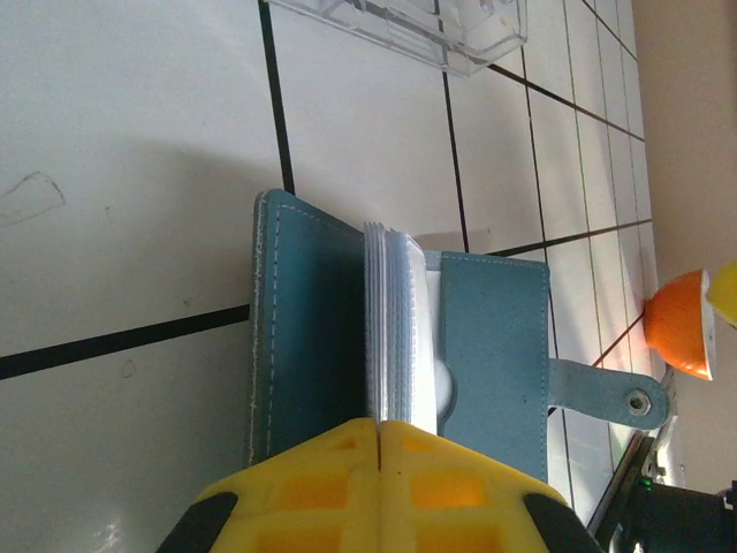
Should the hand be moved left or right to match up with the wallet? Left.
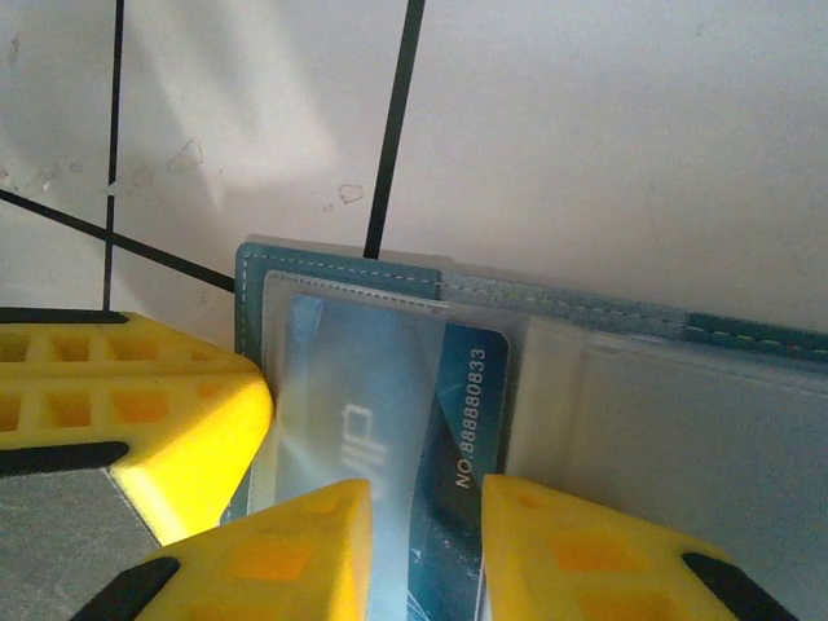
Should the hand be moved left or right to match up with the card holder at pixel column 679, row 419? Right.
